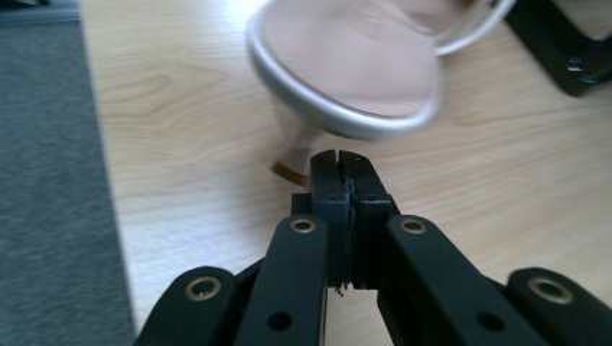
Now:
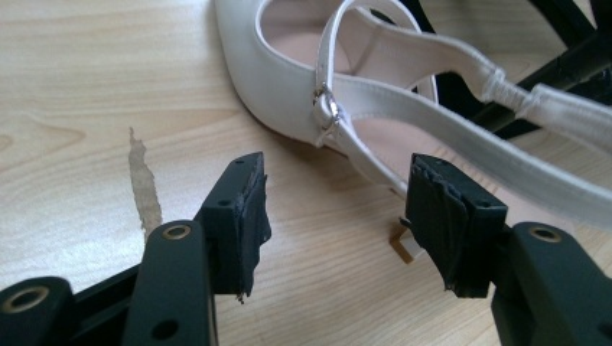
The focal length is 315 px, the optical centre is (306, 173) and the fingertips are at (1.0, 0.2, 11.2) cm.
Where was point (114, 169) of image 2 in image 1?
[258, 104]
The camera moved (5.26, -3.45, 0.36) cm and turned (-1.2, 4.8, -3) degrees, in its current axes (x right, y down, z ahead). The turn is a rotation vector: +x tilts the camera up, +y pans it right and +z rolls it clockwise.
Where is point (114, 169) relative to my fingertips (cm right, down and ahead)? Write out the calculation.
Same point in image 1: (258, 104)
Lens distortion: small
Without the rotation = (258, 104) rotated by (1.2, -4.8, 3) degrees = (234, 93)
Disparity in x = 234 − 114 = 120 px
Pixels from centre = 234 − 306 = -72 px
Depth = (focal length × move right − pixels from centre × move ahead) / disparity = (315 × 5.26 − (-72) × 0.36) / 120 = (1656.9 − (-25.92)) / 120 = 1682.82 / 120 = 14.0 cm
Right of the camera = (x − centre x) × depth / focal length = (114 − 306) × 14.0 / 315 = -8.5 cm
Down from the camera = (y − centre y) × depth / focal length = (169 − 173) × 14.0 / 315 = -0.2 cm
Offset = (right, down, depth) − fingertips = (-8.5, -0.2, 14.0) − (1.0, 0.2, 11.2) = (-9.5, -0.4, 2.8) cm
Between the fingers? no
